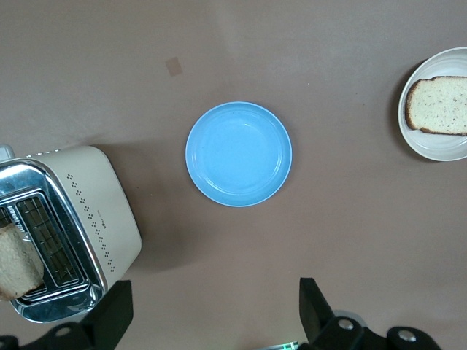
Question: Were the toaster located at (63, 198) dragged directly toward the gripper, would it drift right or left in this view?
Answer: Right.

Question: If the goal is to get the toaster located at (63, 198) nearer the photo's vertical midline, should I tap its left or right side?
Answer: Left.

